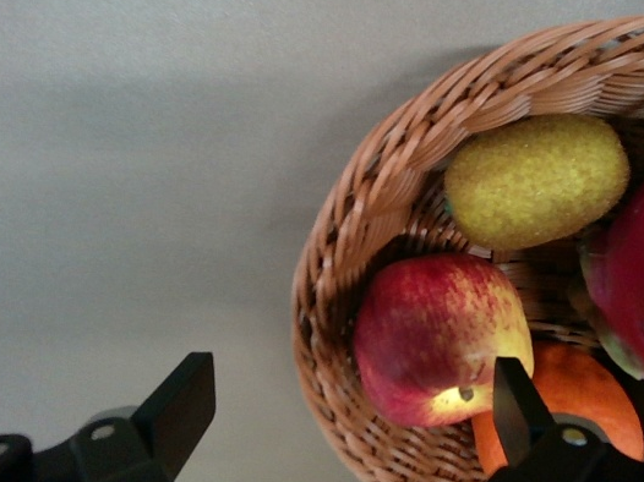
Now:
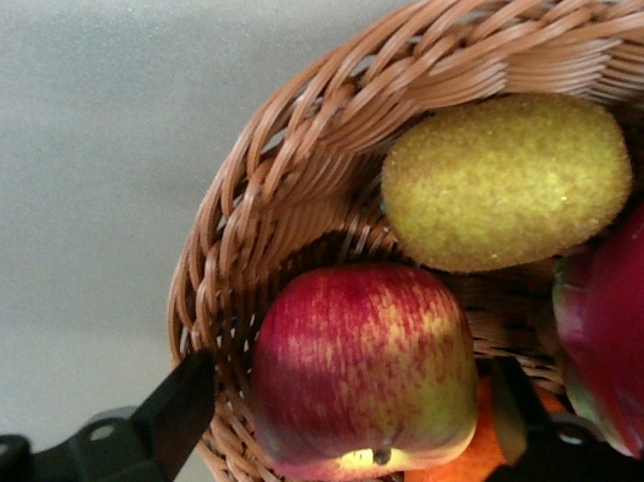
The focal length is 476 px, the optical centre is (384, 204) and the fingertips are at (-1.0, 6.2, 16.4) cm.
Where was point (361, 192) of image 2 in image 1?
[419, 203]
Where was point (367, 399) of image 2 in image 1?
[457, 345]
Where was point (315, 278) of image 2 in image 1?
[400, 266]
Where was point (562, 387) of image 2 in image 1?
[593, 344]
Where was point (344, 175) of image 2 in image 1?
[413, 188]
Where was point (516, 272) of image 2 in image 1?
[546, 254]
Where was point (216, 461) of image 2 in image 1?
[326, 424]
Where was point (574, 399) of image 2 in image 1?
[605, 343]
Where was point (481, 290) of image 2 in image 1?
[520, 273]
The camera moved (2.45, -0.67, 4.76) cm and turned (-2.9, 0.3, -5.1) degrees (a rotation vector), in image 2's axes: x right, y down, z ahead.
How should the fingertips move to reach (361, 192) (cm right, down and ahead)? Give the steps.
Same point in image 1: (419, 203)
Lens distortion: small
Without the rotation = (419, 203) rotated by (2.9, -0.3, 5.1) degrees = (418, 182)
Parallax in x = 418 - 361 = 57 px
Pixels from centre = 418 - 384 = 34 px
Depth = (focal length · move right - pixels from centre · move ahead) / parallax = (476 · 2.45 - 34 · 4.76) / 57 = (1166.2 - 161.84) / 57 = 1004.36 / 57 = 17.6 cm
Right of the camera = (x - centre x) · depth / focal length = (361 - 384) · 17.6 / 476 = -0.9 cm
Down from the camera = (y - centre y) · depth / focal length = (192 - 204) · 17.6 / 476 = -0.4 cm
Offset = (right, down, depth) - fingertips = (-0.9, -0.4, 17.6) - (-1.0, 6.2, 16.4) = (0.1, -6.6, 1.2) cm
Would the fingertips close on that exact spot? no
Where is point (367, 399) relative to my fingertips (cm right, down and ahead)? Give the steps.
Same point in image 1: (457, 345)
Lens distortion: small
Without the rotation = (457, 345) rotated by (2.9, -0.3, 5.1) degrees = (442, 325)
Parallax in x = 442 - 367 = 75 px
Pixels from centre = 442 - 384 = 58 px
Depth = (focal length · move right - pixels from centre · move ahead) / parallax = (476 · 2.45 - 58 · 4.76) / 75 = (1166.2 - 276.08) / 75 = 890.12 / 75 = 11.9 cm
Right of the camera = (x - centre x) · depth / focal length = (367 - 384) · 11.9 / 476 = -0.4 cm
Down from the camera = (y - centre y) · depth / focal length = (399 - 204) · 11.9 / 476 = 4.9 cm
Offset = (right, down, depth) - fingertips = (-0.4, 4.9, 11.9) - (-1.0, 6.2, 16.4) = (0.6, -1.3, -4.5) cm
Would the fingertips close on that exact spot? maybe
